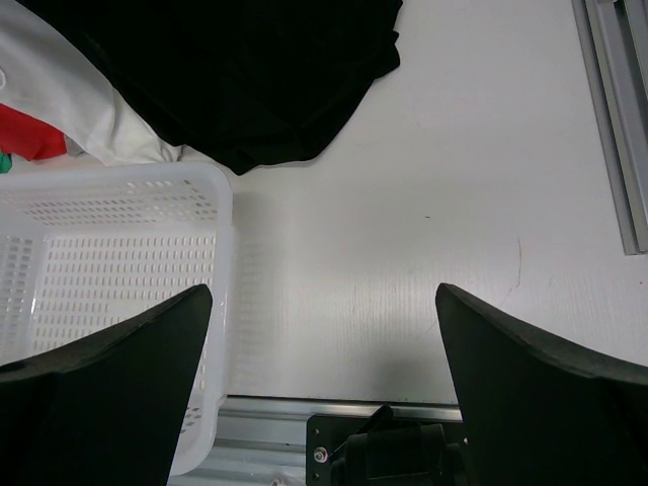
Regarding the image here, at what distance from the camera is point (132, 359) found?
0.303 feet

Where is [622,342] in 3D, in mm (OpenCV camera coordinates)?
(260, 83, 343)

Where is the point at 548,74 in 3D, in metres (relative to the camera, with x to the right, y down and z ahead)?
(0.231, -0.180, 0.404)

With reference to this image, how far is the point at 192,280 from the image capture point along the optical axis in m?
0.446

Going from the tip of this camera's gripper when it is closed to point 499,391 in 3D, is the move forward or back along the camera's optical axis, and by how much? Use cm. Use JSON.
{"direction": "back", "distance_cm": 5.3}

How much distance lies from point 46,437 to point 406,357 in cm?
34.9

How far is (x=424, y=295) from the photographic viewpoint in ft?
1.277

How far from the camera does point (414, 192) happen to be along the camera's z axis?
1.349ft

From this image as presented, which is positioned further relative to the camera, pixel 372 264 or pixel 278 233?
pixel 278 233

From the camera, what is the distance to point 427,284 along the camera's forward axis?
0.390 m

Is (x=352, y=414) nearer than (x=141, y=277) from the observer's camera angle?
Yes

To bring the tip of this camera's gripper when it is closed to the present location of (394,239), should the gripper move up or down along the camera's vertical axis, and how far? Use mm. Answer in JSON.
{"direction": "up", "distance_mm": 27}

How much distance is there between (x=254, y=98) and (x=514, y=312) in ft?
1.156

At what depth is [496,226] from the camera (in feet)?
1.267

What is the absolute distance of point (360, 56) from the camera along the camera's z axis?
437 mm

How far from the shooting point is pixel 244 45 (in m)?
0.459

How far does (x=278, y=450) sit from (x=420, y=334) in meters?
0.182

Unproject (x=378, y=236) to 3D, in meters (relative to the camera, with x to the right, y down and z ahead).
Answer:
(0.055, -0.012, 0.411)

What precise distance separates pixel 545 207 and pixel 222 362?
329 millimetres

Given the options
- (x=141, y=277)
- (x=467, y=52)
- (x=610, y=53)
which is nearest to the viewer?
(x=610, y=53)

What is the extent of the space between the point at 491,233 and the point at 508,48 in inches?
8.10

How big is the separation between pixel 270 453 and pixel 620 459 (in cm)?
38.6

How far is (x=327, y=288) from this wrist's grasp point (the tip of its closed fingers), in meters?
0.264

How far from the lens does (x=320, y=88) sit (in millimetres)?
441

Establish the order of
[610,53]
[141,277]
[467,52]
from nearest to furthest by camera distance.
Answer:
[610,53] → [467,52] → [141,277]

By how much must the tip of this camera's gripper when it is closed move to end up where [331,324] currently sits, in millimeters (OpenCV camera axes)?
(8, 60, 255)

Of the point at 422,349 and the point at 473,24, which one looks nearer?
the point at 422,349
